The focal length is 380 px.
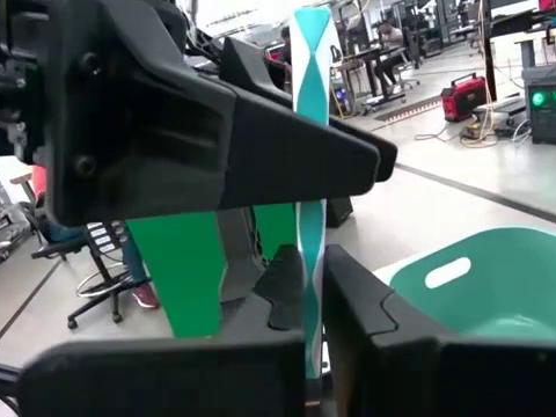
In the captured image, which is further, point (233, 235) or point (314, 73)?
point (233, 235)

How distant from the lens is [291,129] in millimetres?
93

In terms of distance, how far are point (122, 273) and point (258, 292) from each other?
2.801 m

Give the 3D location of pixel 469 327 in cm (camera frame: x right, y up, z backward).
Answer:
(22.7, -14.0, -44.9)

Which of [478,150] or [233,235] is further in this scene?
[478,150]

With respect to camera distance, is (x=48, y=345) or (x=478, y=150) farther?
(x=478, y=150)

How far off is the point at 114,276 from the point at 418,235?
2.088 metres

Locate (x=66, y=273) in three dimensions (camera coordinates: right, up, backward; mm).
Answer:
(-1941, -601, -3431)

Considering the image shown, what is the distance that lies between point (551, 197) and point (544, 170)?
0.413 meters

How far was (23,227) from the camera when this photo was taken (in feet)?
16.319

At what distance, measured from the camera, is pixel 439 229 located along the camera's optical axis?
226.9cm

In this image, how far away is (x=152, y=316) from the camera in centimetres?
228.8

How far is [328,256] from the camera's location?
0.096m

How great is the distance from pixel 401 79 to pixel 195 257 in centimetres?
441.2

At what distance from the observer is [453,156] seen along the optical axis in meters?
3.258

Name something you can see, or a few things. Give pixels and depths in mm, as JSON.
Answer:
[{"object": "thin teal-blue spoon", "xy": [311, 70], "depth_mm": 90}]

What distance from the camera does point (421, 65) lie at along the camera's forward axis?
5.167 m

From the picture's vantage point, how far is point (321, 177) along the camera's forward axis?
9.8 centimetres
